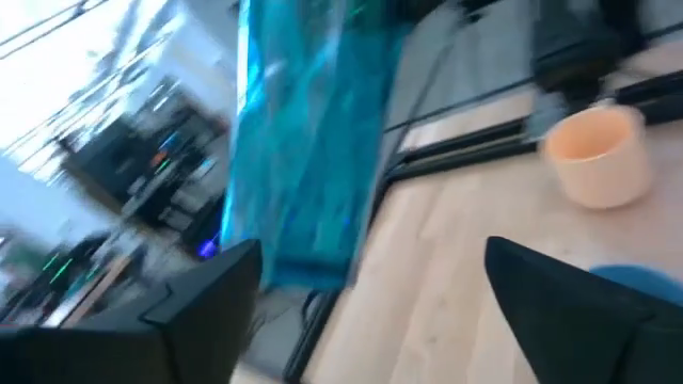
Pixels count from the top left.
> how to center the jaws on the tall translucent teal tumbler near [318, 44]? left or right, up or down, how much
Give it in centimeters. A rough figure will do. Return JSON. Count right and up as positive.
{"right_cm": -2, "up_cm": 7}
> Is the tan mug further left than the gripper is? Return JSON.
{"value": false}
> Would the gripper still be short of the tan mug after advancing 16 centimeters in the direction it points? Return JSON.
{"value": true}
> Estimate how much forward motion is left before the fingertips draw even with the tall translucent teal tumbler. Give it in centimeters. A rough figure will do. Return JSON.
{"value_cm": 7}
